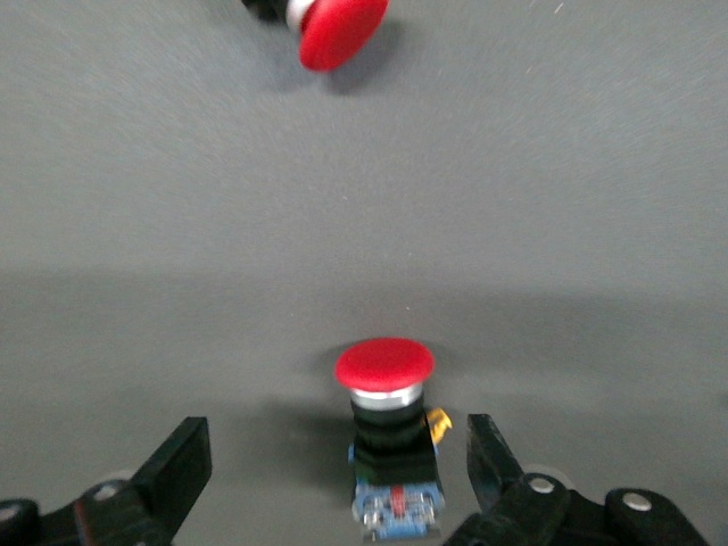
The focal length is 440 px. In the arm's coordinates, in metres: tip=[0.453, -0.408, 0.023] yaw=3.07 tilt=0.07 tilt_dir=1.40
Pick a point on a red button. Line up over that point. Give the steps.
Red button: pixel (386, 423)
Going straight down, the gripper lands at: (344, 413)
Error right in the picture ~ 0.018 m
Error up in the picture ~ 0.004 m
Picture right, in the arm's axes = (cos(yaw), sin(yaw)) = (cos(3.07), sin(3.07)) = (-0.997, 0.072)
Picture up, in the arm's axes = (-sin(yaw), cos(yaw)) = (-0.072, -0.997)
Move = error right * picture right + error up * picture up = 0.018 * (-0.997, 0.072) + 0.004 * (-0.072, -0.997) = (-0.018, -0.003) m
New position = tip + move = (0.453, -0.408) + (-0.018, -0.003) = (0.435, -0.411) m
Distance to move = sqrt((-0.018)**2 + (-0.003)**2) = 0.018 m
Lined up to begin with (within 0.02 m)? 0.018 < 0.02, so yes
